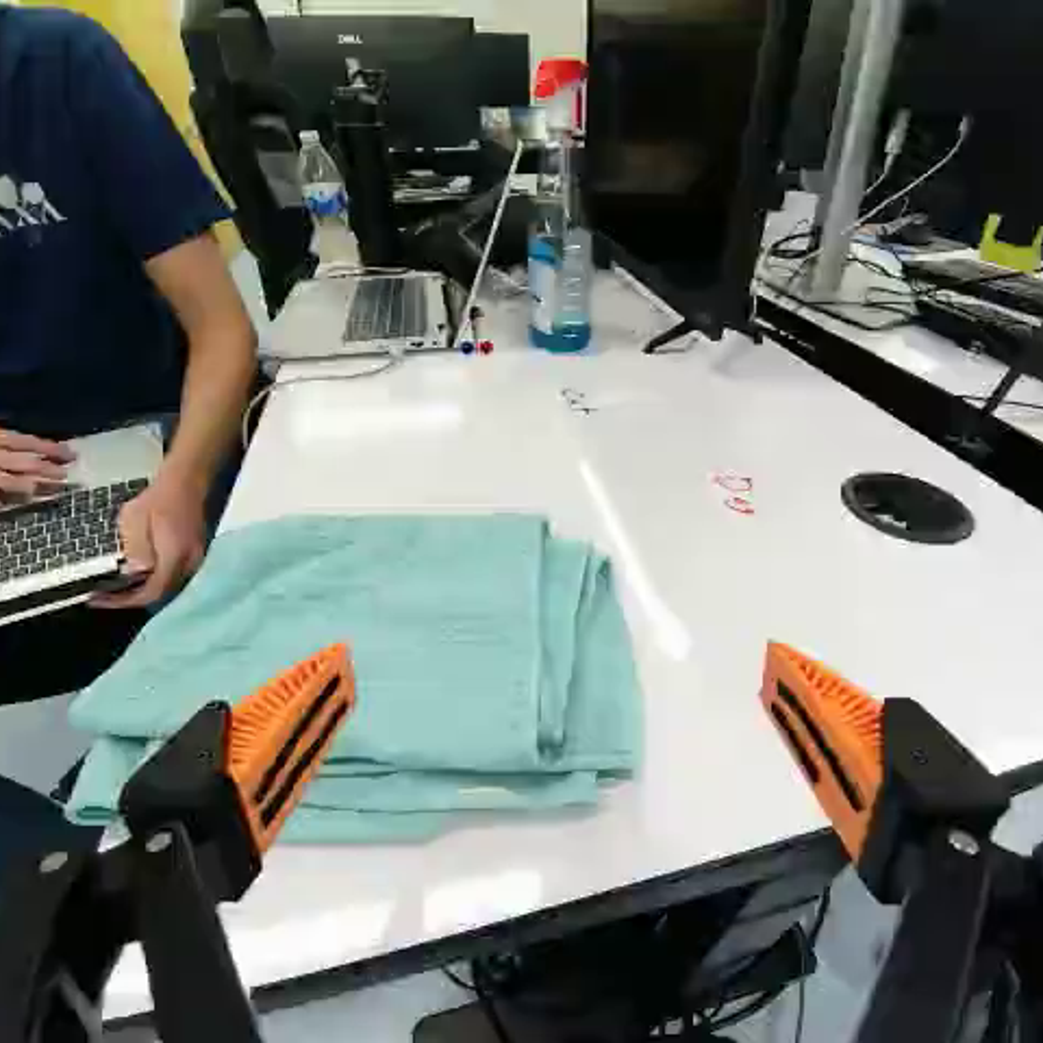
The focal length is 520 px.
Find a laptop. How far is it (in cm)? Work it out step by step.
Pixel: (337, 316)
Endpoints: (279, 319), (449, 310)
Size in pixels = √((449 - 279)² + (319 - 310)²) = 170 px
Physical size ≈ 21.9 cm
Distance from the camera = focal length × physical size / size in pixels = 520 × 21.9 / 170 = 67.0 cm
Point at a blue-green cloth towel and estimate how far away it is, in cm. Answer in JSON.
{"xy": [476, 620], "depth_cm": 28.4}
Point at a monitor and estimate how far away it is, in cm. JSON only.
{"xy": [689, 92], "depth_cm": 51.8}
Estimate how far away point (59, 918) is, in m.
0.091
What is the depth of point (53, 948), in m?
0.087
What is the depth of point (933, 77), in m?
0.573
